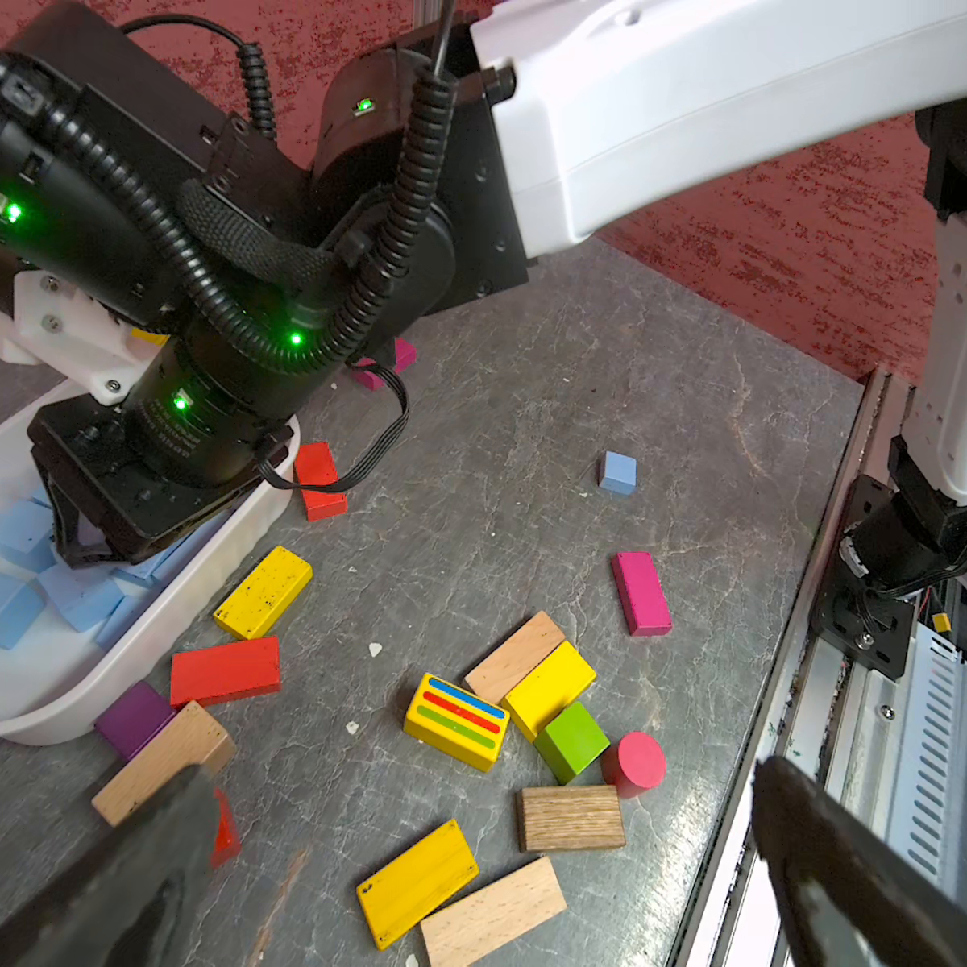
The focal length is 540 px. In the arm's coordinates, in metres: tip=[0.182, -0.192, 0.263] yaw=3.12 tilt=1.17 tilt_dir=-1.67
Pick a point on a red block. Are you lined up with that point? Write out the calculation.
Red block: at (224, 673)
Spot straight below the gripper: (410, 902)
Offset right in the picture: about -0.121 m
Offset up in the picture: about 0.104 m
Picture right, in the arm's axes = (cos(yaw), sin(yaw)) = (cos(3.12), sin(3.12)) = (-1.000, 0.022)
Picture up, in the arm's axes = (-sin(yaw), cos(yaw)) = (-0.022, -1.000)
Move = offset right * picture right + offset up * picture up = -0.121 * (-1.000, 0.022) + 0.104 * (-0.022, -1.000) = (0.119, -0.107) m
Goal = tip + move = (0.182, -0.192) + (0.119, -0.107) = (0.301, -0.299) m
Distance to move = sqrt(0.119^2 + (-0.107)^2) = 0.160 m
Lined up (within 0.02 m)? 0.160 >= 0.02, so no
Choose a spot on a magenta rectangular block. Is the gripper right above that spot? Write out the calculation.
Magenta rectangular block: at (643, 599)
Spot straight below the gripper: (410, 902)
Offset right in the picture: about 0.160 m
Offset up in the picture: about 0.174 m
Picture right, in the arm's axes = (cos(yaw), sin(yaw)) = (cos(3.12), sin(3.12)) = (-1.000, 0.022)
Picture up, in the arm's axes = (-sin(yaw), cos(yaw)) = (-0.022, -1.000)
Move = offset right * picture right + offset up * picture up = 0.160 * (-1.000, 0.022) + 0.174 * (-0.022, -1.000) = (-0.164, -0.170) m
Goal = tip + move = (0.182, -0.192) + (-0.164, -0.170) = (0.018, -0.362) m
Distance to move = sqrt((-0.164)^2 + (-0.170)^2) = 0.236 m
Lined up (within 0.02 m)? 0.236 >= 0.02, so no
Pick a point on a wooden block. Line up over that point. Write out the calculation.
Wooden block: at (192, 740)
Spot straight below the gripper: (410, 902)
Offset right in the picture: about -0.123 m
Offset up in the picture: about 0.064 m
Picture right, in the arm's axes = (cos(yaw), sin(yaw)) = (cos(3.12), sin(3.12)) = (-1.000, 0.022)
Picture up, in the arm's axes = (-sin(yaw), cos(yaw)) = (-0.022, -1.000)
Move = offset right * picture right + offset up * picture up = -0.123 * (-1.000, 0.022) + 0.064 * (-0.022, -1.000) = (0.122, -0.067) m
Goal = tip + move = (0.182, -0.192) + (0.122, -0.067) = (0.304, -0.259) m
Distance to move = sqrt(0.122^2 + (-0.067)^2) = 0.139 m
Lined up before the move (within 0.02 m)? 0.139 >= 0.02, so no
